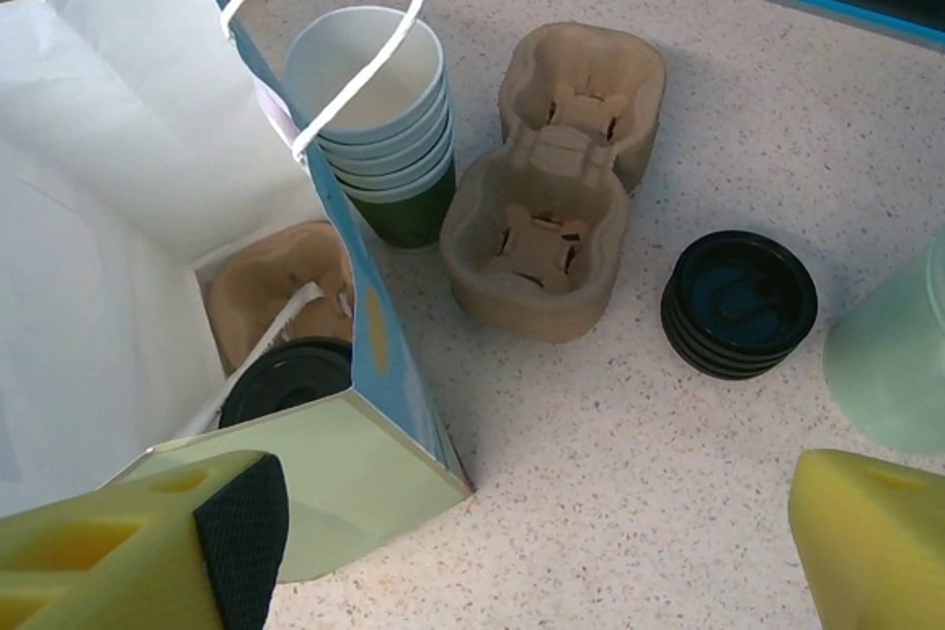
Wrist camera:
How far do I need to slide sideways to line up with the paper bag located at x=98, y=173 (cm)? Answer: Left by 22.1 cm.
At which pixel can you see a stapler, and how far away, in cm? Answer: Stapler not visible.
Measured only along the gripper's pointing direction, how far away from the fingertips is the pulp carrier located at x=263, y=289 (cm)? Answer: About 31.9 cm.
